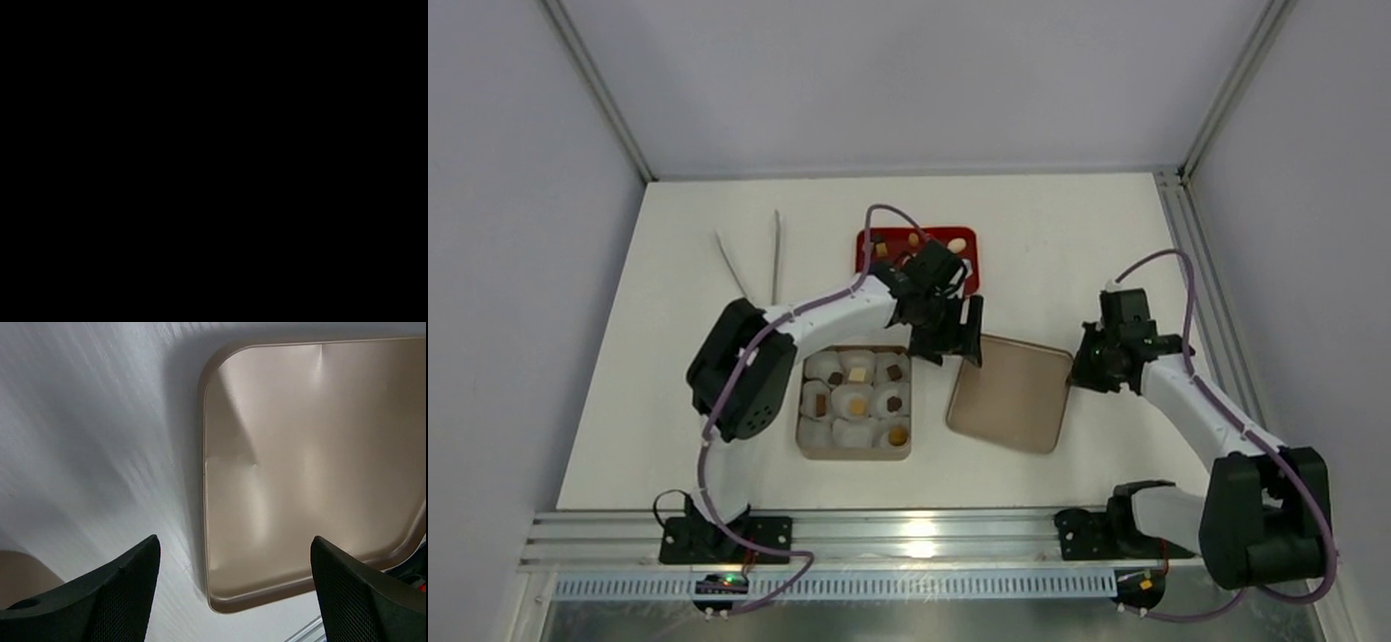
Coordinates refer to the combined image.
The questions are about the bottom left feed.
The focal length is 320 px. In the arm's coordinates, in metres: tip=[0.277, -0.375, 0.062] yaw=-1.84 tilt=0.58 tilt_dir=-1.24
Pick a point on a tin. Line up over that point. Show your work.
Tin: at (13, 576)
Going straight down, the gripper lands at: (199, 501)
Offset right in the picture ≈ -0.090 m
Offset up in the picture ≈ -0.001 m
Picture right, in the arm's axes = (cos(yaw), sin(yaw)) = (cos(-1.84), sin(-1.84)) = (-0.266, -0.964)
Picture up, in the arm's axes = (-sin(yaw), cos(yaw)) = (0.964, -0.266)
Move = offset right × picture right + offset up × picture up = -0.090 × (-0.266, -0.964) + (-0.001) × (0.964, -0.266) = (0.023, 0.087) m
New position = tip + move = (0.277, -0.375) + (0.023, 0.087) = (0.300, -0.288) m
Distance to move = √(0.023² + 0.087²) = 0.090 m
Lined up before moving (within 0.02 m)? 0.090 ≥ 0.02, so no
